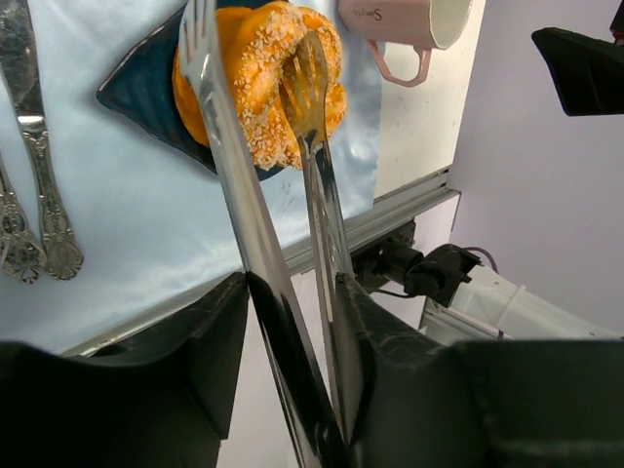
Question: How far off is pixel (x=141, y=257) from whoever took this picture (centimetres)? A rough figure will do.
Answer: The camera is 32 cm from pixel (x=141, y=257).

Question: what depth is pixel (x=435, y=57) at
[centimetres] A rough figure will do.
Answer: 56 cm from the camera.

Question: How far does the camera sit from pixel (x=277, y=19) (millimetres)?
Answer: That's 231 mm.

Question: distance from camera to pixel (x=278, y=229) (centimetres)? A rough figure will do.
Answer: Somewhere near 43 cm.

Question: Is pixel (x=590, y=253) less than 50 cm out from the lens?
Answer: no

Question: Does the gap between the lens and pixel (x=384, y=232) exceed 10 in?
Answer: yes

